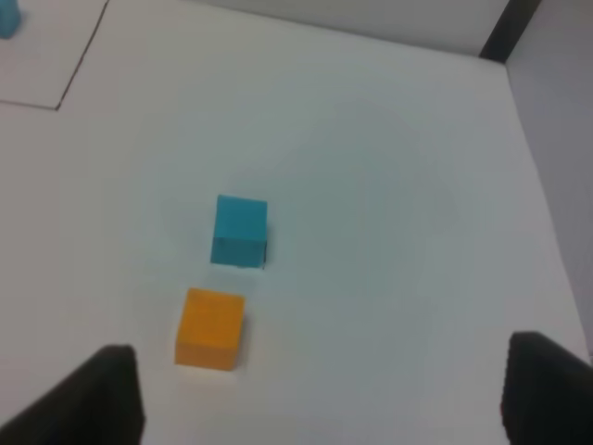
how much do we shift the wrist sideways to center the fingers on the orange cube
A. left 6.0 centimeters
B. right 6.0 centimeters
A.
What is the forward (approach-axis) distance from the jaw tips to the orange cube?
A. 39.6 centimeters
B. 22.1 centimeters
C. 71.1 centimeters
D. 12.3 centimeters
B.
